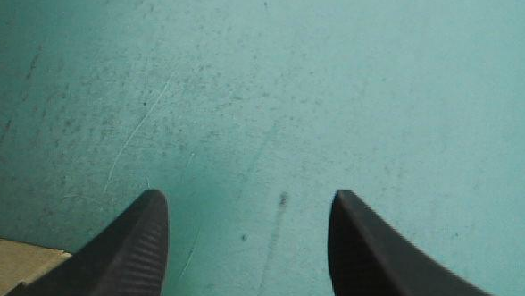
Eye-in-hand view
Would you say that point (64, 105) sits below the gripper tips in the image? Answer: no
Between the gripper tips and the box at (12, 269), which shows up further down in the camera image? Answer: the box at (12, 269)
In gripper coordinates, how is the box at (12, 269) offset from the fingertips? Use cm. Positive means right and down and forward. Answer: -14.6, +12.3, +12.3
